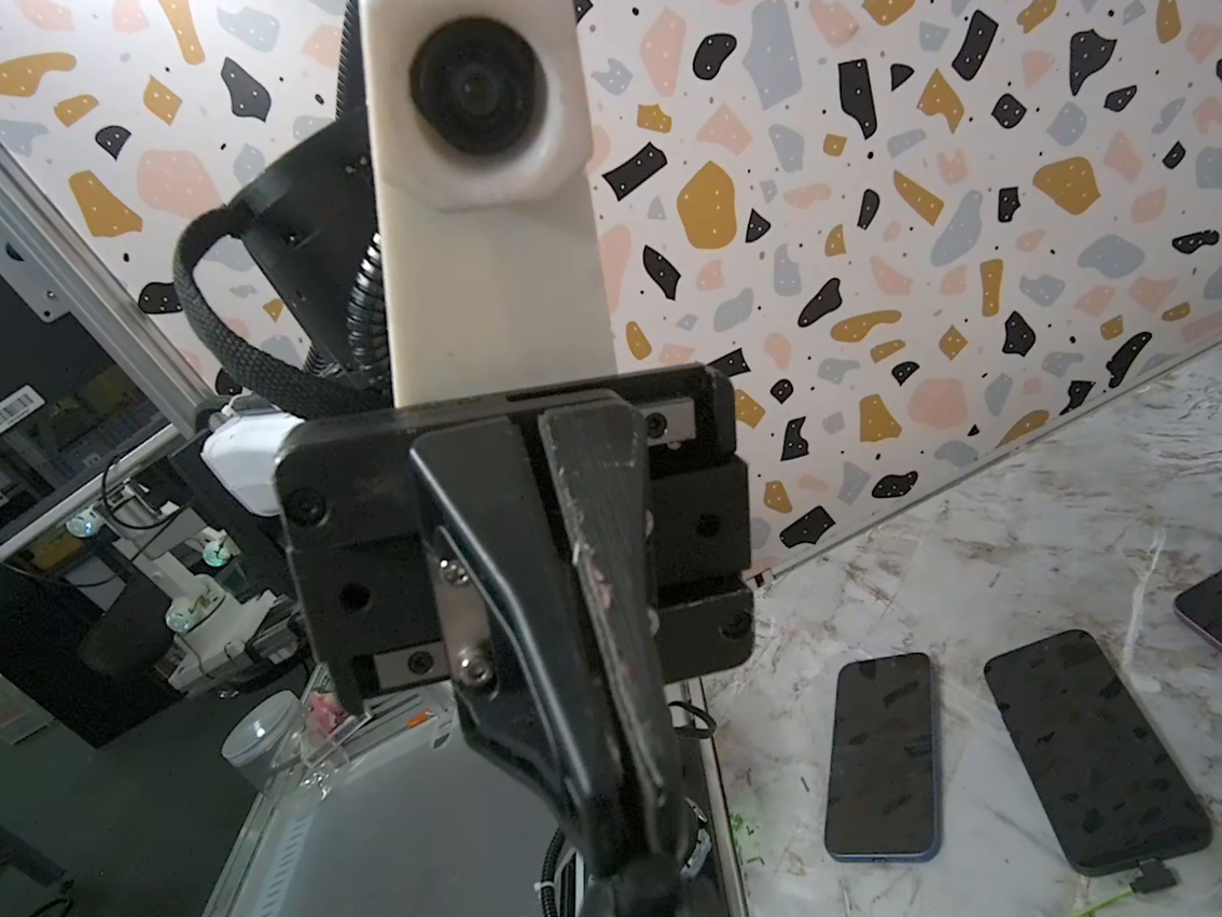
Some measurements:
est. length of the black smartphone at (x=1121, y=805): 0.138 m
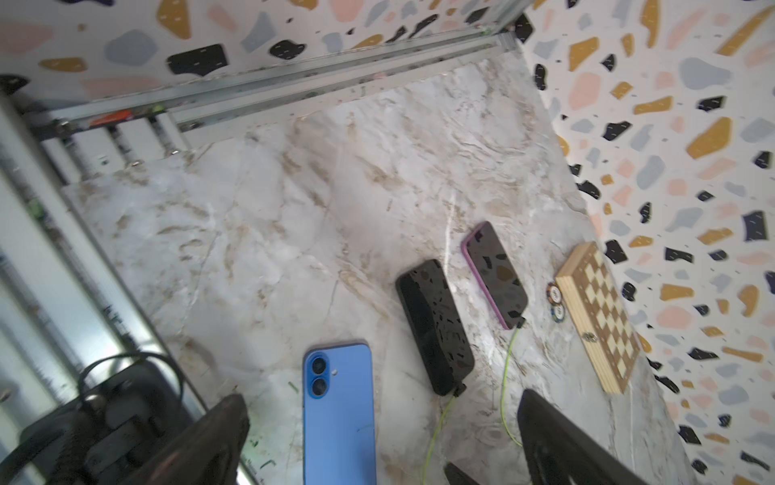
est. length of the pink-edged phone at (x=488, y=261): 0.158 m
